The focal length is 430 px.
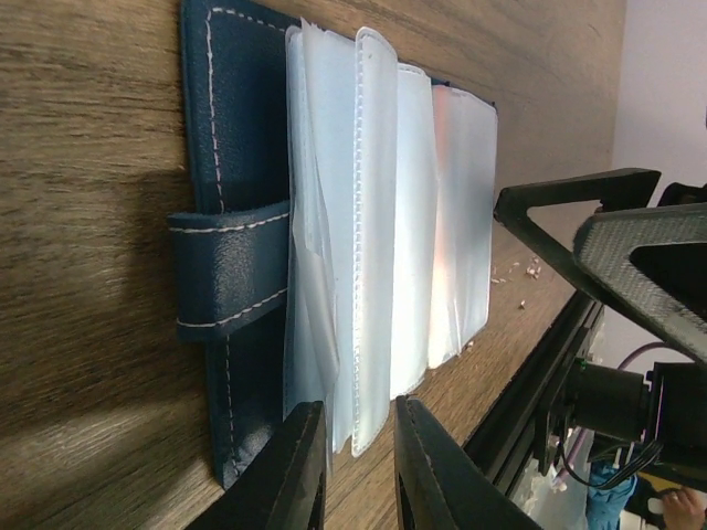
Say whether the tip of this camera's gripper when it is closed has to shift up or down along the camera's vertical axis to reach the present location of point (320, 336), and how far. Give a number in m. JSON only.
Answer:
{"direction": "up", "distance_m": 0.021}

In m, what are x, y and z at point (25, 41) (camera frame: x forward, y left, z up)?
(0.061, 0.047, 0.032)

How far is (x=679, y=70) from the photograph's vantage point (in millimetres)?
558

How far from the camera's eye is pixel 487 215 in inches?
7.02

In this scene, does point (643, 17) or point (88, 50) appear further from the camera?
point (643, 17)

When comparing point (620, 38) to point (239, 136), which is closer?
point (239, 136)

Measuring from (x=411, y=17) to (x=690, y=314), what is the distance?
0.128 metres

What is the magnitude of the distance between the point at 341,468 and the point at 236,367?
0.221ft

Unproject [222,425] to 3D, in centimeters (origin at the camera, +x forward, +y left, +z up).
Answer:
(9.2, 2.9, -3.3)

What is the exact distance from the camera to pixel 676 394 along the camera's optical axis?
1.173 ft

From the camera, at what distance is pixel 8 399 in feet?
0.208

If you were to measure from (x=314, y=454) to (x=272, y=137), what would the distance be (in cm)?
6.4

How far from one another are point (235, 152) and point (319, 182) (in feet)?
0.058

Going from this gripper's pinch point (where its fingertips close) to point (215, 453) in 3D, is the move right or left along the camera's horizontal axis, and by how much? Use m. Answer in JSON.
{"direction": "left", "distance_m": 0.031}

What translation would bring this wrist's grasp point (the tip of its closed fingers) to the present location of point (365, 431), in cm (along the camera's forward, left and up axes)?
(1.2, -0.1, -0.6)

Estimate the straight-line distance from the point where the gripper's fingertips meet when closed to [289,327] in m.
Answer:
0.027

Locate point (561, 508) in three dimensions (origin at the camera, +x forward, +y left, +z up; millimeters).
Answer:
(510, -243, -286)

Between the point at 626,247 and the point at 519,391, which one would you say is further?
the point at 519,391

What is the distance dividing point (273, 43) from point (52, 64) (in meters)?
0.042

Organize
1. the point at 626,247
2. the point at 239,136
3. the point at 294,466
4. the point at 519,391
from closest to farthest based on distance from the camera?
the point at 294,466 → the point at 239,136 → the point at 626,247 → the point at 519,391

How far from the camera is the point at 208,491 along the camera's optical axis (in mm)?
95

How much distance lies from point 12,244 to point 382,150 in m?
0.070

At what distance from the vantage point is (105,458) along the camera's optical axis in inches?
2.99

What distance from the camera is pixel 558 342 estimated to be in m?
0.395

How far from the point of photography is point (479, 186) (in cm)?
16.7

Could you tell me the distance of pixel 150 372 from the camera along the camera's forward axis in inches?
3.19

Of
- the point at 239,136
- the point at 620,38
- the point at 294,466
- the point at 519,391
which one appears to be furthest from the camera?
the point at 620,38
